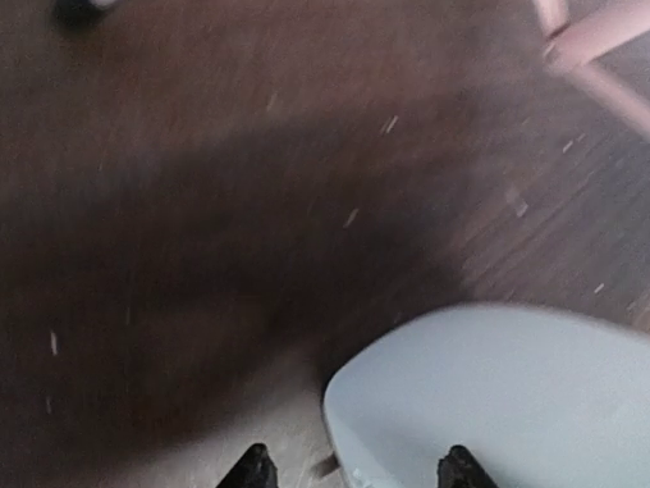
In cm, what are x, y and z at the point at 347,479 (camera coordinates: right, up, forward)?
(0.8, -9.3, 15.4)

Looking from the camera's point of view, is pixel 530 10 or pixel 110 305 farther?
pixel 530 10

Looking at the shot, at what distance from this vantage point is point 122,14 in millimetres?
147

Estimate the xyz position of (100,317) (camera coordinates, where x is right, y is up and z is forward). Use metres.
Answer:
(-0.077, -0.025, 0.132)

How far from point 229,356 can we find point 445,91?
0.160 metres

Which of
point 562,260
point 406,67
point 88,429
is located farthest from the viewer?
point 562,260

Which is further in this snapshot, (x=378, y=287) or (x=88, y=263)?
(x=378, y=287)

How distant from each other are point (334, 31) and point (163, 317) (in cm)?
14.3

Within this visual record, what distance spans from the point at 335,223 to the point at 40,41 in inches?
5.64

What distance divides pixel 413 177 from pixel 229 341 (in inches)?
4.12

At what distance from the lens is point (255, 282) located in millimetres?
154

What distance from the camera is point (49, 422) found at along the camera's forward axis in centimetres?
11.9

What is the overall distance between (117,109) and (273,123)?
62 millimetres

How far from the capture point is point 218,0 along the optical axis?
0.164 meters

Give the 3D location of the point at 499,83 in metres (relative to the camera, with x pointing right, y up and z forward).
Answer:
(0.098, 0.091, 0.219)

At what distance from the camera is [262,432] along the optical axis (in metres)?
0.147

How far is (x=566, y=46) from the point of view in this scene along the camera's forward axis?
169 mm

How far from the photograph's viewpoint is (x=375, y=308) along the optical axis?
17.0 centimetres

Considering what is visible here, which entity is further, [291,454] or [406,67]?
[406,67]

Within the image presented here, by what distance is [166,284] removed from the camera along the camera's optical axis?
0.468 feet

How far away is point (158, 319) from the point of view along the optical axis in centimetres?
14.0

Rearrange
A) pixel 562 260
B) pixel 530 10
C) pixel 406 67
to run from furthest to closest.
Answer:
pixel 530 10 → pixel 562 260 → pixel 406 67

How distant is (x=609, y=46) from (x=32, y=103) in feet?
0.815
